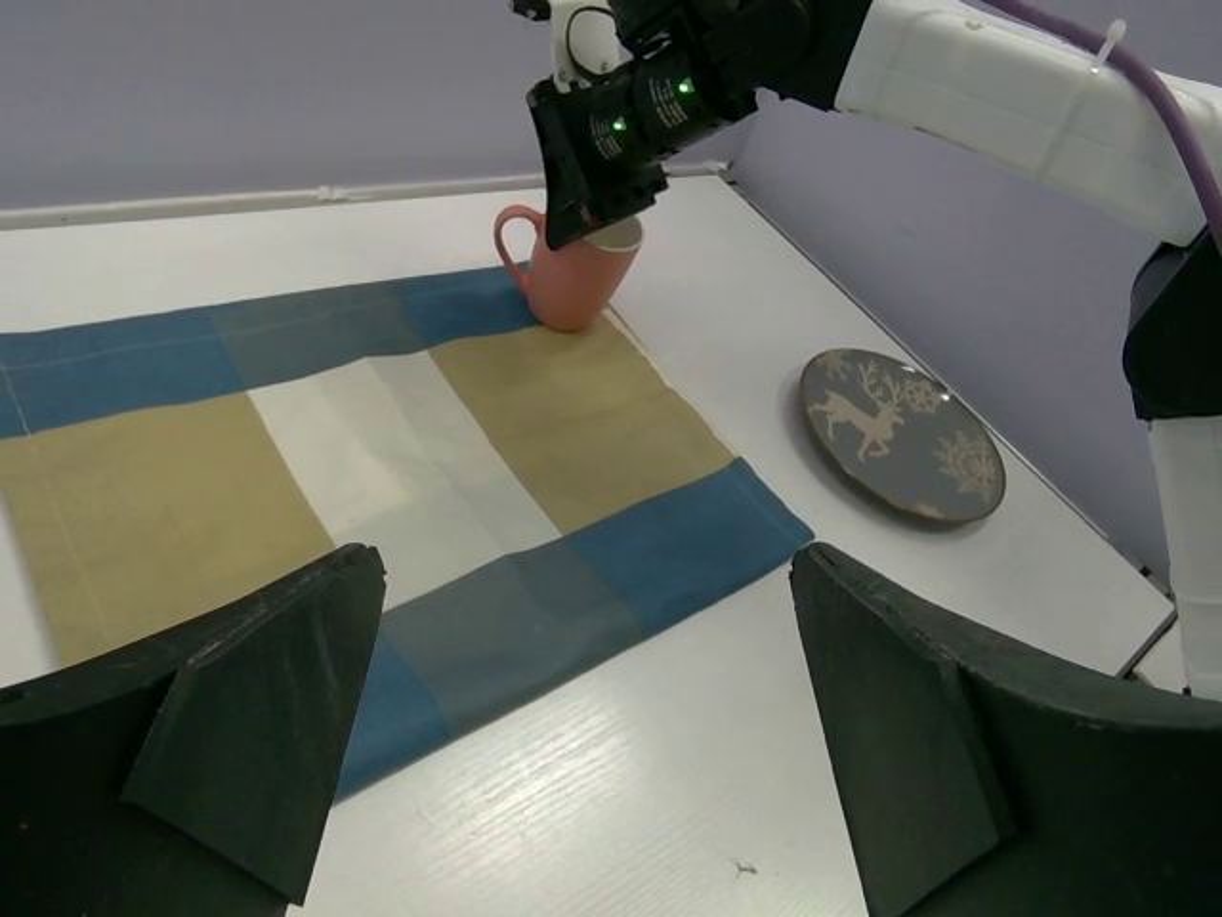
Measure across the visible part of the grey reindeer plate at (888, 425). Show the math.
True size: about 21.1 cm
Edges: (808, 365), (996, 506)
Apparent size = sqrt((996 - 808)^2 + (506 - 365)^2) = 235 px
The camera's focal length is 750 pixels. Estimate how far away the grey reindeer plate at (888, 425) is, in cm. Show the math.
Depth = focal length * true size / apparent size = 750 * 21.1 / 235 = 67.3 cm
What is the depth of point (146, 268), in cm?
55.4
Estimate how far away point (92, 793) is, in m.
0.067
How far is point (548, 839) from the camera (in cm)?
39.0
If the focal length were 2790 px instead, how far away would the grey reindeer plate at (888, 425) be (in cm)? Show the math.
Depth = focal length * true size / apparent size = 2790 * 21.1 / 235 = 250.5 cm
